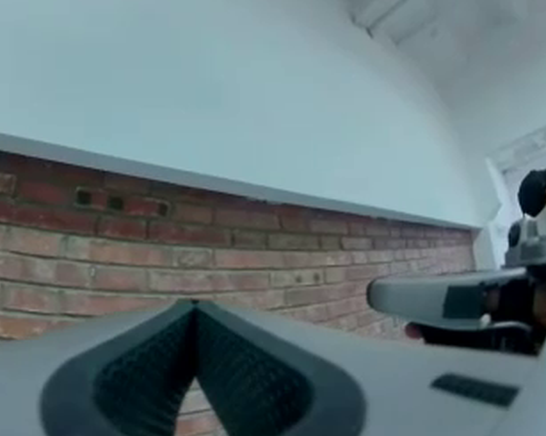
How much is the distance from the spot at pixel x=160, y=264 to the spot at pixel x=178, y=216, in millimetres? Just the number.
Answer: 128
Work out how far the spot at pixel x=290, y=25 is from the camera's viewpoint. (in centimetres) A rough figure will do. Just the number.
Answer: 100
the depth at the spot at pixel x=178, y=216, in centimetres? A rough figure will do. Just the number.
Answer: 64
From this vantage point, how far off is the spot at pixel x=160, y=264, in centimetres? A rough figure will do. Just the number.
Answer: 59
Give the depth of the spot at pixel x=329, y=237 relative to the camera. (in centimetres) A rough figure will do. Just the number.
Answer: 102
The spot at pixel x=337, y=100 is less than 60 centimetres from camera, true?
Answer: nope
